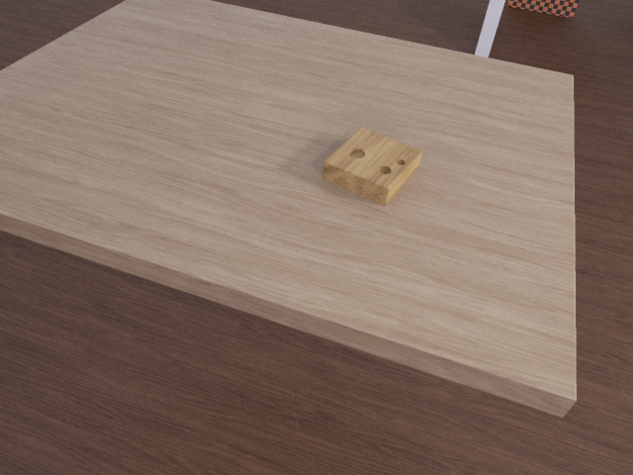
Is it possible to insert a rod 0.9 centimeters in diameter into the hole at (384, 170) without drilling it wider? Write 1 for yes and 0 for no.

1

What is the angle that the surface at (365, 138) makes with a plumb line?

90 degrees.

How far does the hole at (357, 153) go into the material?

0.4 centimeters.

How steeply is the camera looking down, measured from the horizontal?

44 degrees.

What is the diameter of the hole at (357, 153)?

1.8 centimeters.

